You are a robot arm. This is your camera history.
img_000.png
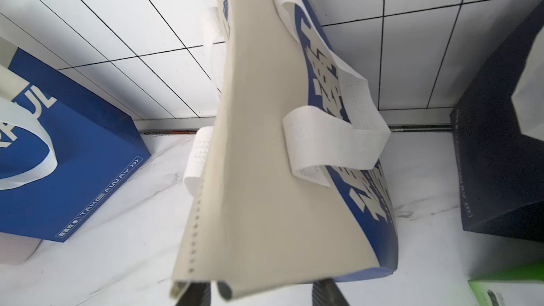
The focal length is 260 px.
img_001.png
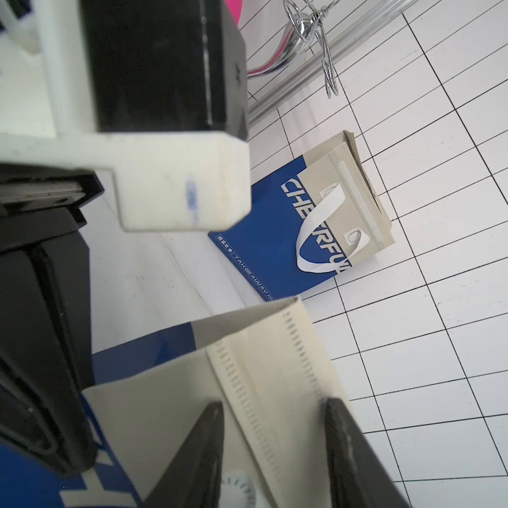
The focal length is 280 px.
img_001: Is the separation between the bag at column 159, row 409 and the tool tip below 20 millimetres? no
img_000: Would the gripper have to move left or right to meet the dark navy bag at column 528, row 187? right
